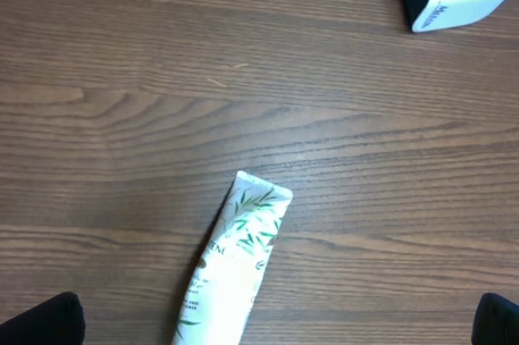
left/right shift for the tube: 4 centimetres left
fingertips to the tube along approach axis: 16 centimetres
